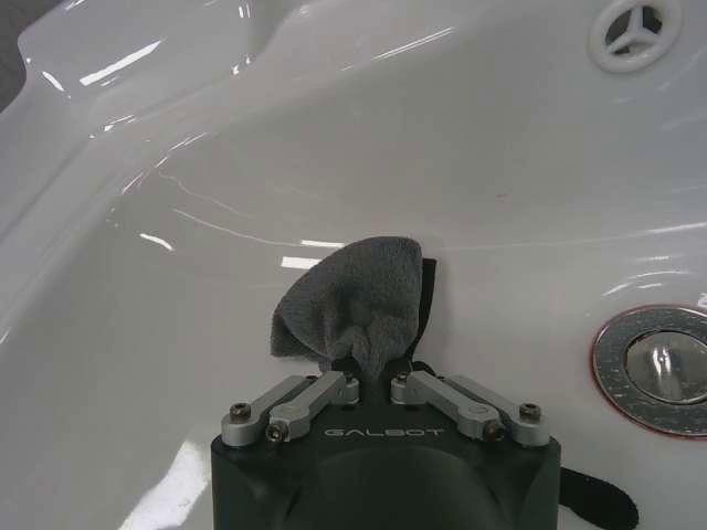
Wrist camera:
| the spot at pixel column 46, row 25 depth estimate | 33 cm |
